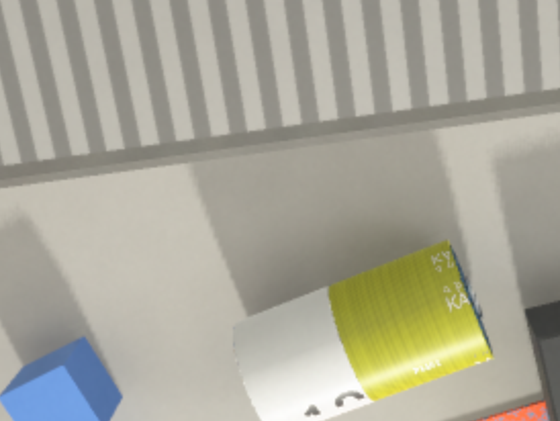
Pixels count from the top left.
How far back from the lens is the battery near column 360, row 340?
about 9.8 in
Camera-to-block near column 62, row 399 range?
about 10.6 in
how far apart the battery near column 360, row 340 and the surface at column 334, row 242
about 1.4 in
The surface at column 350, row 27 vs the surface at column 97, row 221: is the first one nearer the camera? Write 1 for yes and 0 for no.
0
